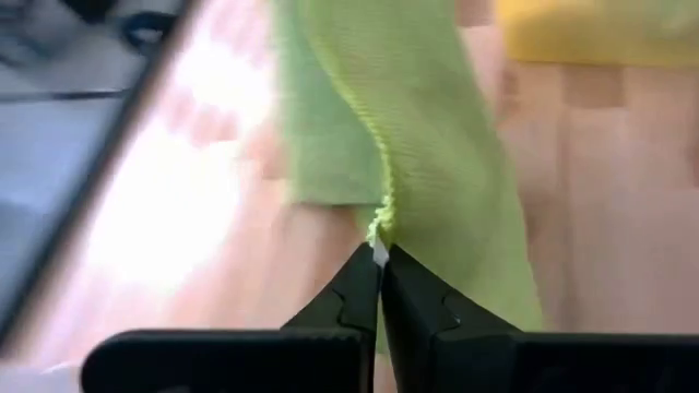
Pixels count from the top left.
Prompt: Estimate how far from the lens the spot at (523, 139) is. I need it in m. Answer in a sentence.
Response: I'd estimate 0.268 meters.

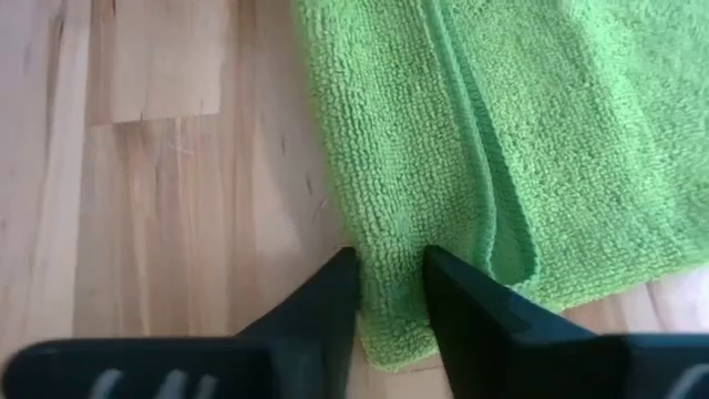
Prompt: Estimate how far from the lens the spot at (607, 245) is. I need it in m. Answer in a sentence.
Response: I'd estimate 0.111 meters.

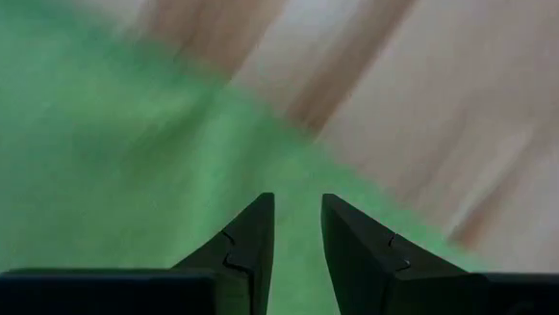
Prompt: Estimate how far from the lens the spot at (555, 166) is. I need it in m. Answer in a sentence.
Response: I'd estimate 0.159 meters.

